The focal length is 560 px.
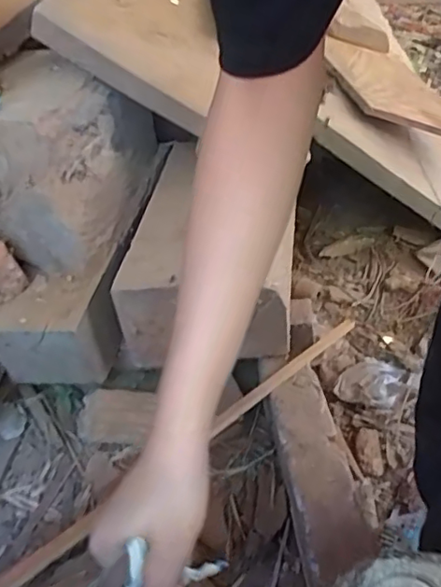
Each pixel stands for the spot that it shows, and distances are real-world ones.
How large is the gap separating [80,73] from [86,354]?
54.5 cm

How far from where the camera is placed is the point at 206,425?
354 mm

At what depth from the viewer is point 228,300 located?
1.136 ft

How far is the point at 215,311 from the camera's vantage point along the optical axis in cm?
34.4

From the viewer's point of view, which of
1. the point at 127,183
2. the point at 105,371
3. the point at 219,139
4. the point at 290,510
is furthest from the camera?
the point at 127,183

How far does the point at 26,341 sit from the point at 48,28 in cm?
55.1

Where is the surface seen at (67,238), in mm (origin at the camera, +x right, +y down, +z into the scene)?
(-249, -93, 988)

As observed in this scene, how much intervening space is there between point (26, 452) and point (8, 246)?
15.87 inches

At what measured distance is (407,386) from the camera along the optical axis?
1119 millimetres

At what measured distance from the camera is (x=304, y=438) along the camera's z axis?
0.94 meters

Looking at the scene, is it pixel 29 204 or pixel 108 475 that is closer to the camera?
pixel 29 204

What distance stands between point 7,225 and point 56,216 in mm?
82

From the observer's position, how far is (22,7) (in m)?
1.20

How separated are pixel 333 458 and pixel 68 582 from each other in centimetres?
44.2

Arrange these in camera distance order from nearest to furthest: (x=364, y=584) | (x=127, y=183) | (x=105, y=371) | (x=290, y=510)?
1. (x=364, y=584)
2. (x=290, y=510)
3. (x=105, y=371)
4. (x=127, y=183)

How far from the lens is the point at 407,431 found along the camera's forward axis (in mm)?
1063

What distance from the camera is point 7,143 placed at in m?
0.94

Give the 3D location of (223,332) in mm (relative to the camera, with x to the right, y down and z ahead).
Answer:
(4, 24, 349)

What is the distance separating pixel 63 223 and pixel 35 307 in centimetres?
14.7

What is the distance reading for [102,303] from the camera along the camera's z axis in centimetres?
99.4

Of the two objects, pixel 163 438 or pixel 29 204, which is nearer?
pixel 163 438

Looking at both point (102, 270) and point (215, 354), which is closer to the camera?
point (215, 354)

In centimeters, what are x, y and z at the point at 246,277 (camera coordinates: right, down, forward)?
(1.8, -1.0, 34.7)
